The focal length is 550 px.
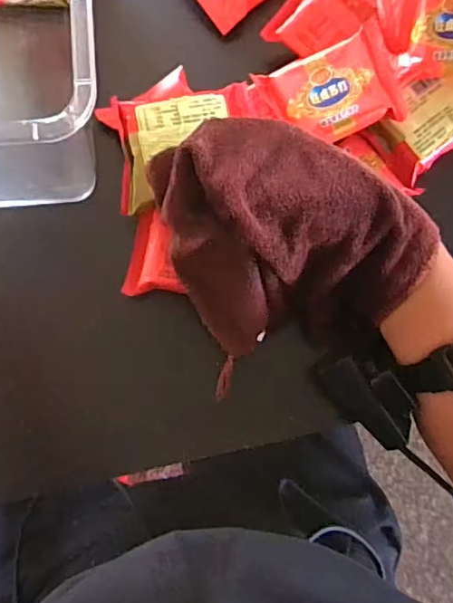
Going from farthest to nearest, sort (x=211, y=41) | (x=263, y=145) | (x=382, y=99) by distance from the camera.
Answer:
(x=211, y=41) → (x=382, y=99) → (x=263, y=145)

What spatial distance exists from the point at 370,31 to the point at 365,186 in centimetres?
15.0

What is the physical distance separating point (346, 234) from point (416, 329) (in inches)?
3.18

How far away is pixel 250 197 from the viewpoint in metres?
0.276

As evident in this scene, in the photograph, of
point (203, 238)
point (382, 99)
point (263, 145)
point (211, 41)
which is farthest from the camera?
point (211, 41)

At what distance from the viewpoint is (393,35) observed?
0.378m

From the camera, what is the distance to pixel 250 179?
276 mm

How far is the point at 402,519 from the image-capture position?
111.0cm

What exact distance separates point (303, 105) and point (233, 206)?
0.143 m

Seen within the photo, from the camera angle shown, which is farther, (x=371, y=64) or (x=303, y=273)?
(x=371, y=64)

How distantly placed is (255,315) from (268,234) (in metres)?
0.075

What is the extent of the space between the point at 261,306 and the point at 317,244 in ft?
0.195

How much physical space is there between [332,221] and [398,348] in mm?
103

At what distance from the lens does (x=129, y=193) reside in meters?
0.368

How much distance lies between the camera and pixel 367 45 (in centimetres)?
37.6

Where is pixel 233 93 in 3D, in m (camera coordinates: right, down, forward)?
(0.005, -0.146, 0.384)

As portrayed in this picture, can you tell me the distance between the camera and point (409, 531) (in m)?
1.103

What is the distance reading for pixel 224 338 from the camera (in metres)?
0.363

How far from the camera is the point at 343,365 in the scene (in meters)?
0.352

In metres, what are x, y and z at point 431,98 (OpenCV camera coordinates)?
(0.143, -0.142, 0.383)

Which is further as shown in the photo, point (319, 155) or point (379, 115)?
point (379, 115)

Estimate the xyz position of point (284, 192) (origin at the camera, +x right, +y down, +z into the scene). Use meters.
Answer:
(0.030, -0.056, 0.279)

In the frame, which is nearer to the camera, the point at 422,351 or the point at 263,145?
the point at 263,145
